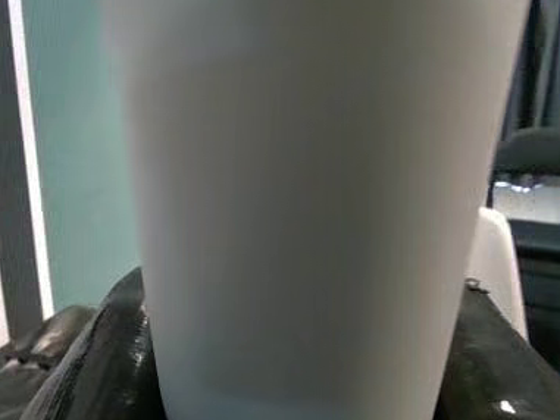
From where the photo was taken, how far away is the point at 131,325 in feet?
0.218

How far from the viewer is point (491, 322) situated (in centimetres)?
7.0

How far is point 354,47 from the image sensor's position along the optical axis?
0.164ft

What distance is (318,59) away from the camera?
0.050 m

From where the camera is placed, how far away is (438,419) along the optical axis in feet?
0.205

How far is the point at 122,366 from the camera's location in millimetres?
61

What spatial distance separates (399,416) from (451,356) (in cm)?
1.0

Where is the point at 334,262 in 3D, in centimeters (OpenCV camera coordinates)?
(0.5, 0.5, 5.7)

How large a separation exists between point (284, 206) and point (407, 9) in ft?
0.065

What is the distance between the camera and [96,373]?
6.0cm

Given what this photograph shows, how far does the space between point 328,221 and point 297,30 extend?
18 mm

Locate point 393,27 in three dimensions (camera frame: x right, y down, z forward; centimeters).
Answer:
(0.9, -1.5, 5.0)

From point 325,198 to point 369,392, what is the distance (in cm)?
1.8

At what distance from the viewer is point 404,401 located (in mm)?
59

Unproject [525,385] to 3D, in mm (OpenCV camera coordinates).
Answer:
(24, 17, 62)

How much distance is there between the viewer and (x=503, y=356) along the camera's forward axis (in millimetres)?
65
